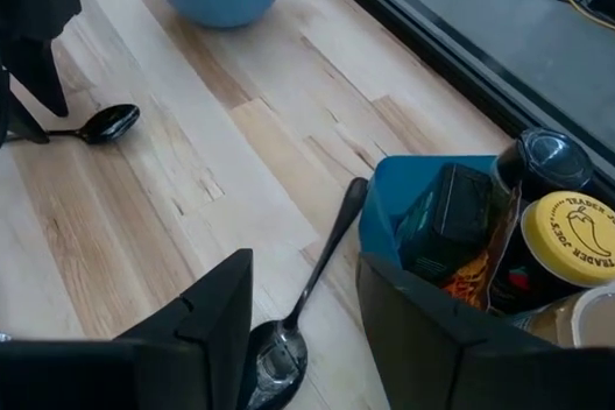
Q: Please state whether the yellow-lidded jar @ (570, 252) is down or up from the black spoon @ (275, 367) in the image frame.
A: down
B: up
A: B
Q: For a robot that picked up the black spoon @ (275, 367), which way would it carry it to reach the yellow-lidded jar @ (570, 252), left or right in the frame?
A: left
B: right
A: B
